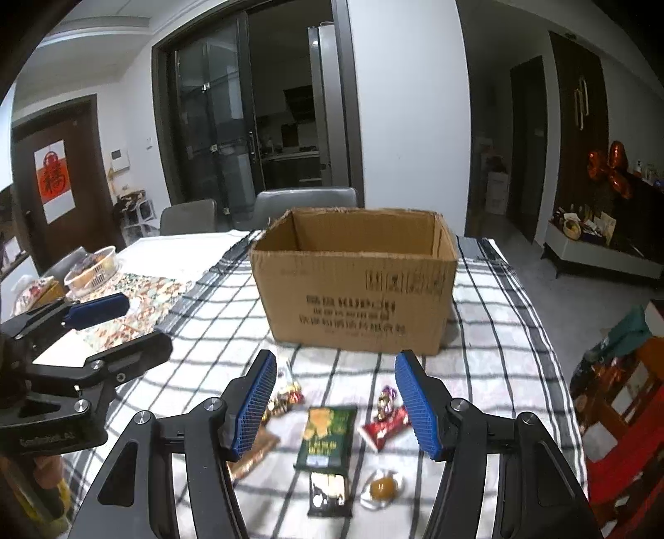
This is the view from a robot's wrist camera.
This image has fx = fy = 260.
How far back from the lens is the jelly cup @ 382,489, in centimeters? 17.5 centimetres
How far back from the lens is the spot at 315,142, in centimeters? 334.4 centimetres
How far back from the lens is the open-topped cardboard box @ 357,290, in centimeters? 27.6 centimetres
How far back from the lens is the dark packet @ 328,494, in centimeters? 18.2 centimetres
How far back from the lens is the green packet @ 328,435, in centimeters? 22.3 centimetres
